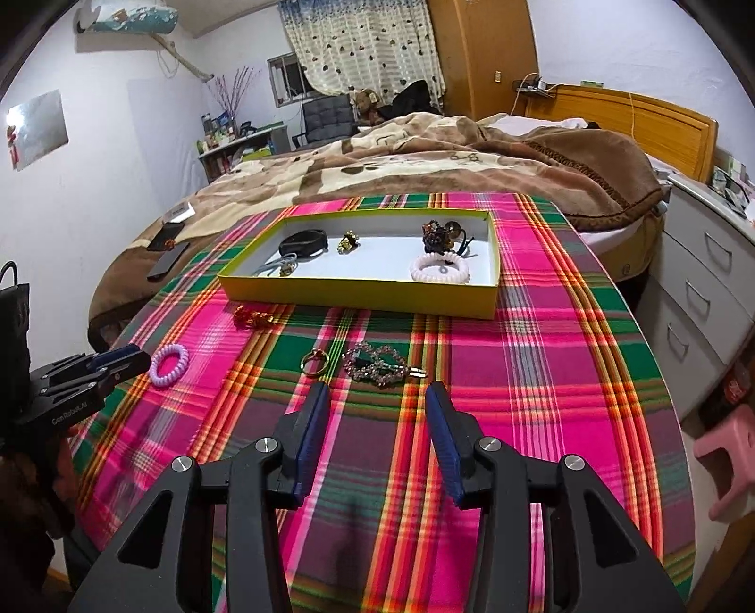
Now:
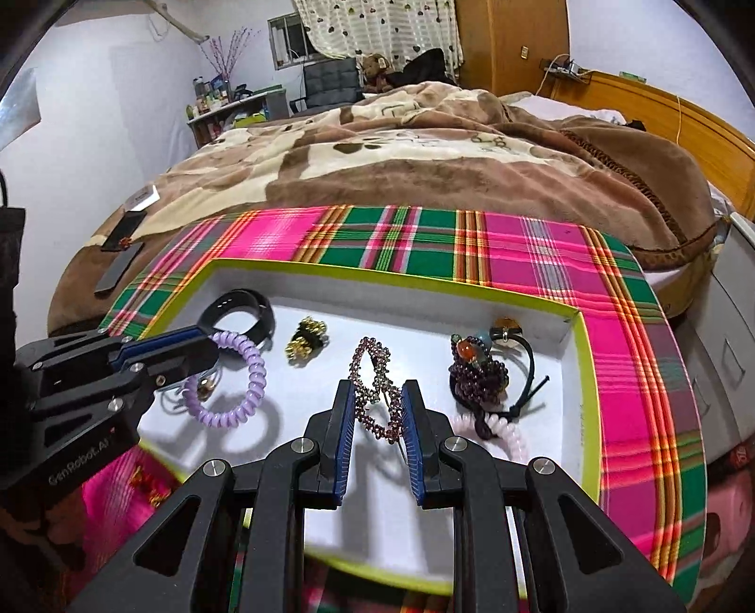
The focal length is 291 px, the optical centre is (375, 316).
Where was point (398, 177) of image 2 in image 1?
[393, 186]
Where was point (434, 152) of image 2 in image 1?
[420, 168]
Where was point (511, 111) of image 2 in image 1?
[486, 132]
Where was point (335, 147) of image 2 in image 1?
[342, 170]
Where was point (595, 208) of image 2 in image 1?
[542, 191]
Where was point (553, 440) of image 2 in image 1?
[484, 271]
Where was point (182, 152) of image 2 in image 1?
[195, 183]
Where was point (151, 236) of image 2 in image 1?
[195, 238]
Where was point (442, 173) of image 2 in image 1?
[425, 182]
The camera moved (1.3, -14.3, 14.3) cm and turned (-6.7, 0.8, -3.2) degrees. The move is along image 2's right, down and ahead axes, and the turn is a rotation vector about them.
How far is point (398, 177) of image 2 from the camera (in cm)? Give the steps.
Match in image 1: (393, 186)
Lens distortion: too large to triangulate
Depth ≈ 50.2 cm
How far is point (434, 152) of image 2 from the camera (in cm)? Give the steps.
Match in image 1: (420, 168)
Lens distortion: too large to triangulate
Depth ≈ 57.5 cm
